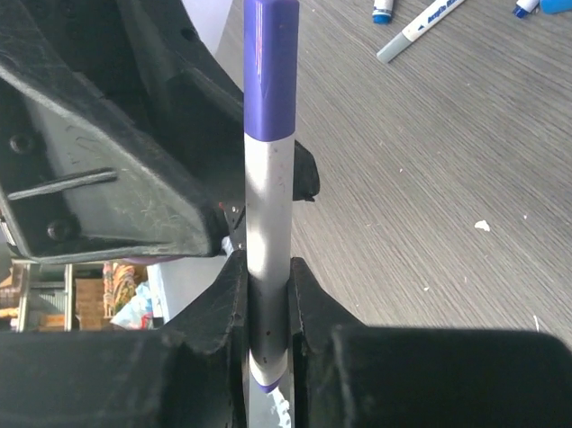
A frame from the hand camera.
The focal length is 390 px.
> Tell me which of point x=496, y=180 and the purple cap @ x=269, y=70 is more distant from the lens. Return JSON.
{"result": "point x=496, y=180"}
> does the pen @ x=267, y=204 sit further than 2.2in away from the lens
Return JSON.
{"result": true}
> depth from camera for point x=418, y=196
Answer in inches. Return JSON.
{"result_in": 11.7}
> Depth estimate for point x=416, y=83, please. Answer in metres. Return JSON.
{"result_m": 0.305}
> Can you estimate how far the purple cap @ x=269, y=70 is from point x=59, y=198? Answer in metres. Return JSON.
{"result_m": 0.089}
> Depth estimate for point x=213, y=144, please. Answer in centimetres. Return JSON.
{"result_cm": 13.8}
